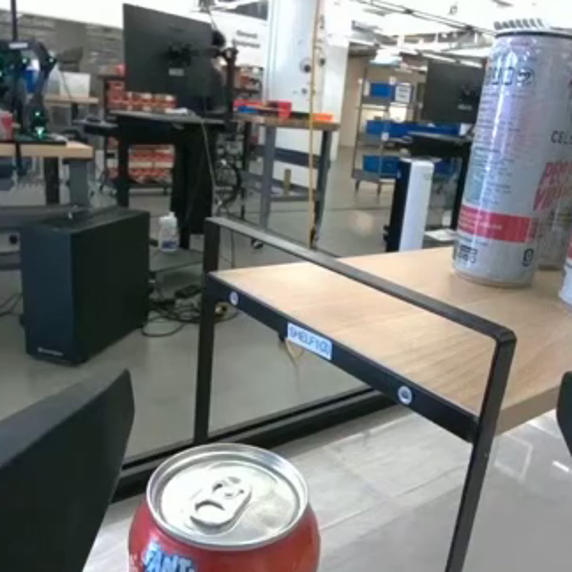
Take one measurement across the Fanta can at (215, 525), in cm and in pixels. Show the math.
Real span ≈ 6.0 cm
Opposite edges: (131, 525), (316, 525)
Span in the image = 316 - 131 = 185 px
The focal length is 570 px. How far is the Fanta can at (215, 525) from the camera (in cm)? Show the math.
Depth = focal length * real span / span in the image = 570 * 6.0 / 185 = 18.5 cm
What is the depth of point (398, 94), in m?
5.346
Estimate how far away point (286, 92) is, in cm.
515.6
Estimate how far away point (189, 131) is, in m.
3.346
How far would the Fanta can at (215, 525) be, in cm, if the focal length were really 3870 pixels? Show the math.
Depth = focal length * real span / span in the image = 3870 * 6.0 / 185 = 125.5 cm
